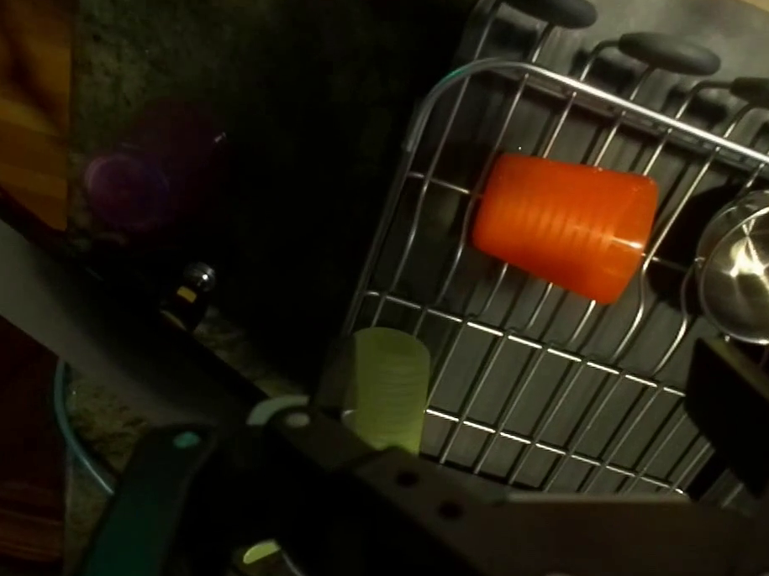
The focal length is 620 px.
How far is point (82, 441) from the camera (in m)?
0.585
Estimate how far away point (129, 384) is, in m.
0.267
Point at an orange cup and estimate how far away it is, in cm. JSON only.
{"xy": [566, 213], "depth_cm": 32.9}
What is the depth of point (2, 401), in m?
0.961
